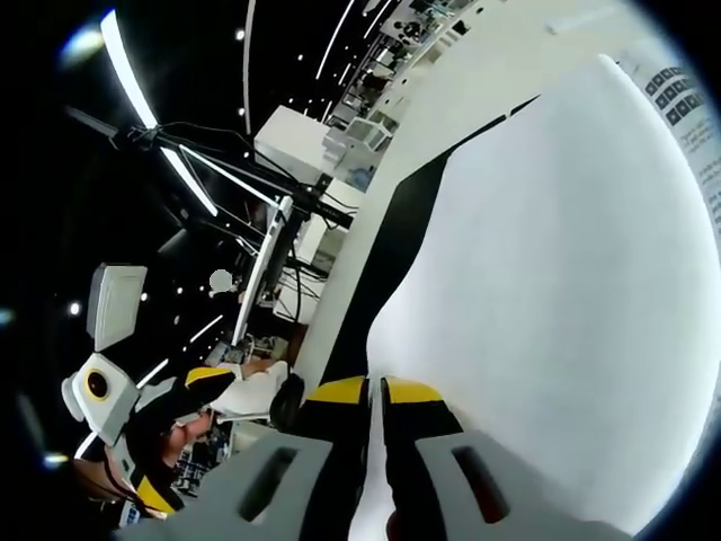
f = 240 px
Find how much deeper point <326, 150> is than point <546, 131> in this image. [meters] 3.471 m.
3.6 m — is point <370, 129> closer than that to the camera? Yes.
If I'm looking through this camera, how far away is point <542, 189> in meters? 0.082 m.
Depth check: which is nearer the camera, point <563, 258> or point <528, 230>? Point <563, 258>.
depth from camera for point <545, 295>
[meters] 0.068 m.
Point <326, 150> to point <546, 131>, how far in meters? 4.098 m.
